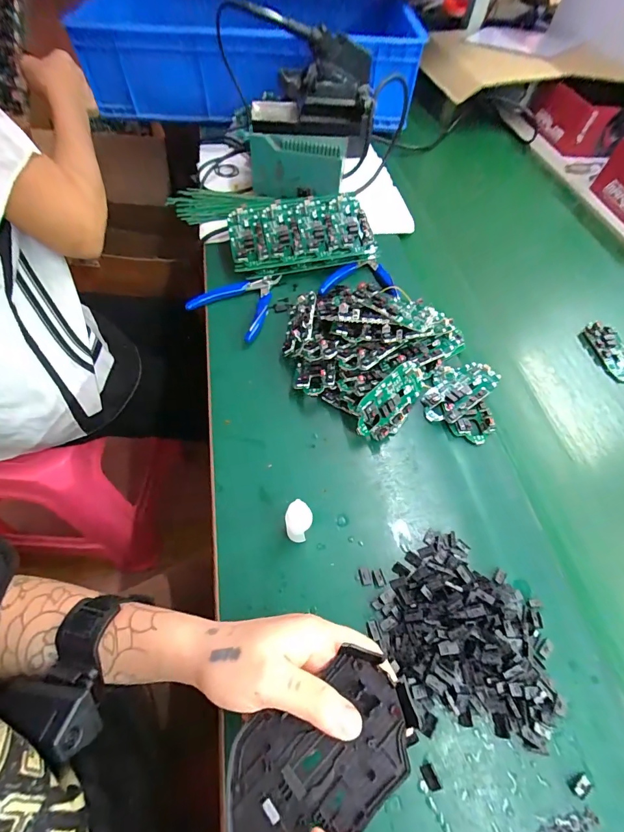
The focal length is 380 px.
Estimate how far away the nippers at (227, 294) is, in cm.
49.6
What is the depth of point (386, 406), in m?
0.387
